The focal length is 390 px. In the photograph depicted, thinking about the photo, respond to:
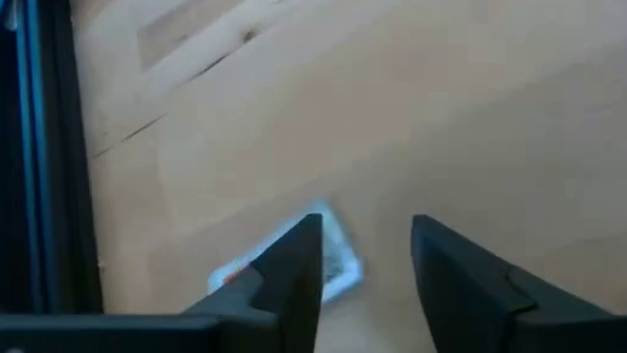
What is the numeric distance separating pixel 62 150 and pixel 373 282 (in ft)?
0.568

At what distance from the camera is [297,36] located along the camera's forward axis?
15.1cm

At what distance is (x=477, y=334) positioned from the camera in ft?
0.219

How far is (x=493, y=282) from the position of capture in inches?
2.63

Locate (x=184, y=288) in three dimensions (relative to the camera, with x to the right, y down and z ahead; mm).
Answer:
(-53, 46, 163)

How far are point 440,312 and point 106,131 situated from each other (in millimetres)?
182

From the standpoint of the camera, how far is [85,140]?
207mm

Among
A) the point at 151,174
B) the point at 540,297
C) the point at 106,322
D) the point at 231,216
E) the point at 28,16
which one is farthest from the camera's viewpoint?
the point at 28,16

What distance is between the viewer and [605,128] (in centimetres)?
10.0

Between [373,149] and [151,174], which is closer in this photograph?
[373,149]

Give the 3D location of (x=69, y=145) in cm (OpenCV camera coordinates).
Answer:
(-12.4, -1.6, 20.4)

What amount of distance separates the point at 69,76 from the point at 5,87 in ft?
0.144

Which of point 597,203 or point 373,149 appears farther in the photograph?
point 373,149

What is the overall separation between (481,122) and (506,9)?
36mm

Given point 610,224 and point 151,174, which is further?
point 151,174

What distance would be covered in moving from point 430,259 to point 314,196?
60mm

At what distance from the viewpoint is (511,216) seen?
0.108 meters

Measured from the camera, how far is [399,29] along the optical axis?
13.1 cm

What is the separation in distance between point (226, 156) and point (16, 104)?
5.81 inches

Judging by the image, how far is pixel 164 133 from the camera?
0.589 ft

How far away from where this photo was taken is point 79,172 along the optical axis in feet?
0.657

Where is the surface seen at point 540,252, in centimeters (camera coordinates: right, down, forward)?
(6.2, 2.1, 10.4)

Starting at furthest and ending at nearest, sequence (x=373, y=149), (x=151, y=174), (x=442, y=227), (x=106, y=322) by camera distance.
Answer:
(x=151, y=174) → (x=373, y=149) → (x=442, y=227) → (x=106, y=322)
